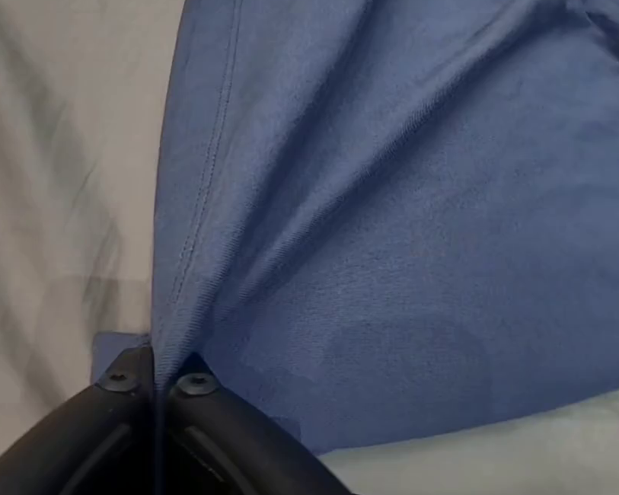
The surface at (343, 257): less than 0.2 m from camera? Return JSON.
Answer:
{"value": true}
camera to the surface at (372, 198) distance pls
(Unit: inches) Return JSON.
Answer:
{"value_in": 6.6}
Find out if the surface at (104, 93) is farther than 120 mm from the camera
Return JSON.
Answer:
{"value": true}
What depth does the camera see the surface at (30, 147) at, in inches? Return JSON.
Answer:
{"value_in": 5.7}
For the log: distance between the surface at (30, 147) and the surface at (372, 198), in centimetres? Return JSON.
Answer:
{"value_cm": 13.8}
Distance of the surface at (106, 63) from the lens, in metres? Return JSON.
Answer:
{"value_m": 0.168}
